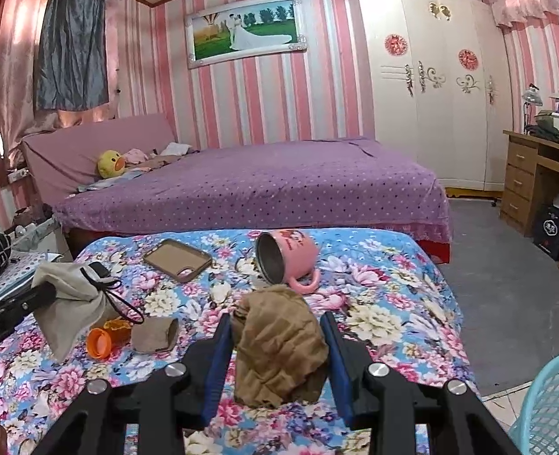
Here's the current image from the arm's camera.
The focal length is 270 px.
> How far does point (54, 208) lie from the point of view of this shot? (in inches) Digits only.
48.1
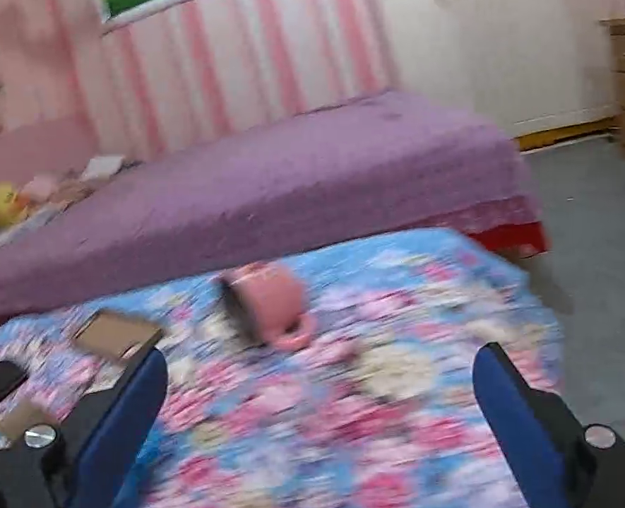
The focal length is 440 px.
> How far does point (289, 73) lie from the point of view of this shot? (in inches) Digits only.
109.2
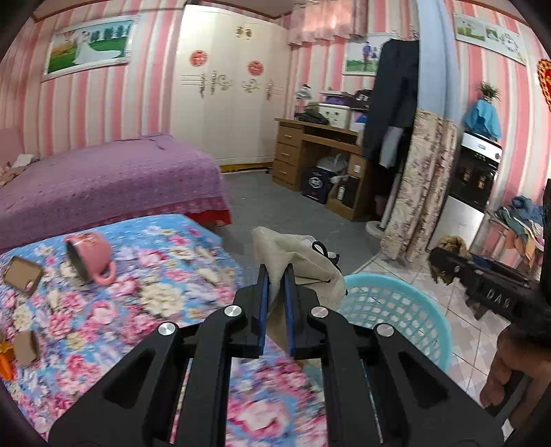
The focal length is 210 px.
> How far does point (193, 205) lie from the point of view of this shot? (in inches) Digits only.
40.3
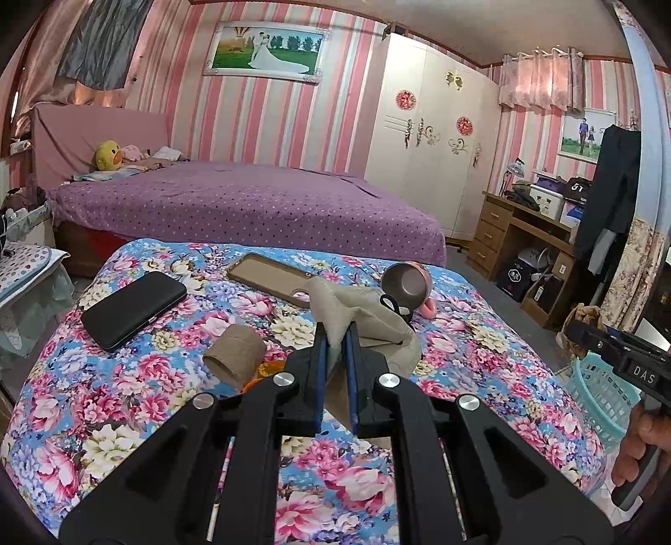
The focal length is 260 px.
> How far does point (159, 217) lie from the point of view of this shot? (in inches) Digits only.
33.5
